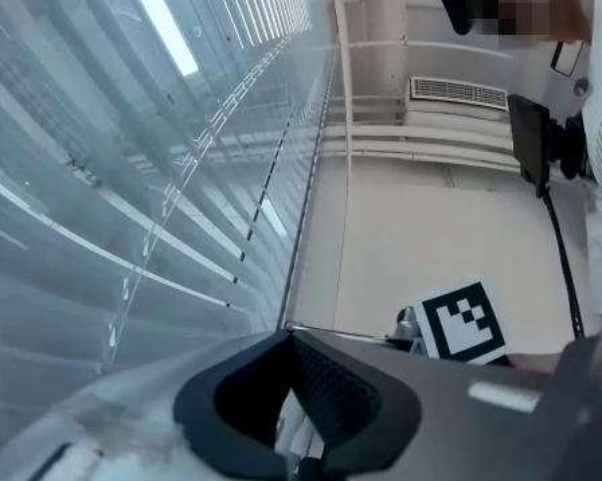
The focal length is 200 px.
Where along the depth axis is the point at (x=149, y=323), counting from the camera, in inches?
approx. 3.3 inches

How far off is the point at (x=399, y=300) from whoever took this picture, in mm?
approx. 1334 millimetres

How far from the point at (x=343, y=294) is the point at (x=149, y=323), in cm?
approx. 137.4 centimetres

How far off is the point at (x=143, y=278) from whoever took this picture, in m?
approx. 0.081 metres

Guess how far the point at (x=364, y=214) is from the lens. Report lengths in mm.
approx. 1623 millimetres

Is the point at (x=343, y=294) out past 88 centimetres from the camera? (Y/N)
Y

